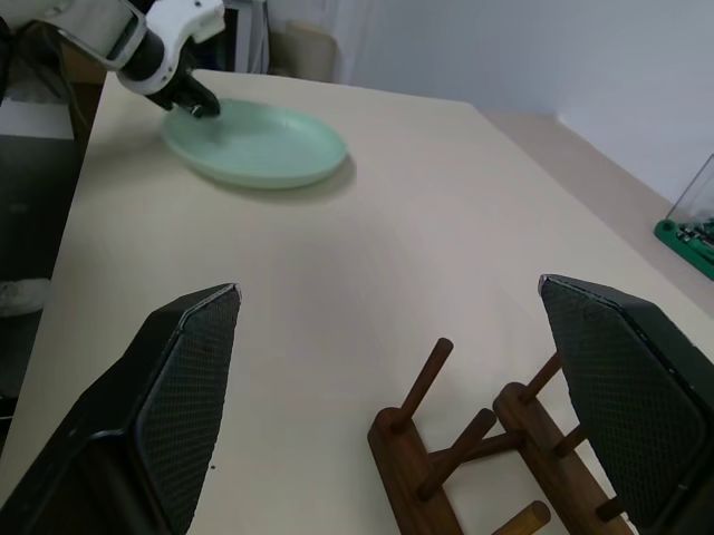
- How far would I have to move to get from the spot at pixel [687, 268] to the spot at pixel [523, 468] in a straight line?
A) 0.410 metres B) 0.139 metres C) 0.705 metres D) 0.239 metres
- A) 0.410 metres
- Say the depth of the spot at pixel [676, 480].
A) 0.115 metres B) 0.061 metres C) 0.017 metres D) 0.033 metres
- B) 0.061 metres
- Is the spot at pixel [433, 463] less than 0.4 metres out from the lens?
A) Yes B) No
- A) Yes
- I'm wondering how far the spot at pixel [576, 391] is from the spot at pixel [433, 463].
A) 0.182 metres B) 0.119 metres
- A) 0.182 metres
